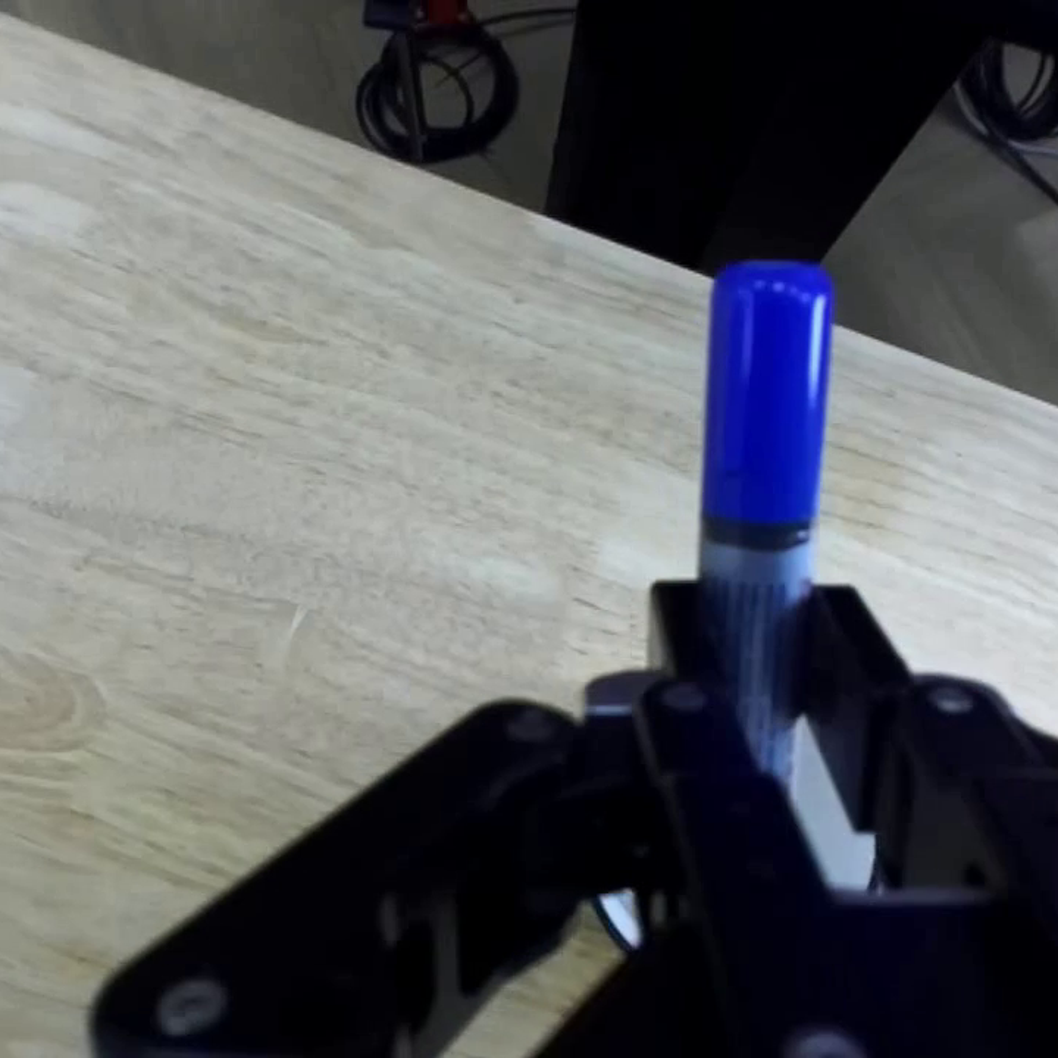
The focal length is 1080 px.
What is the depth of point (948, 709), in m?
0.126
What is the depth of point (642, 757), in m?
0.120
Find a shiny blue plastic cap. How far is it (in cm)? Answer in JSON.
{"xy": [773, 296], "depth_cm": 15.3}
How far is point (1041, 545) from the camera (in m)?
0.453
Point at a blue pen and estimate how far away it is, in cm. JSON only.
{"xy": [767, 357], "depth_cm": 15.4}
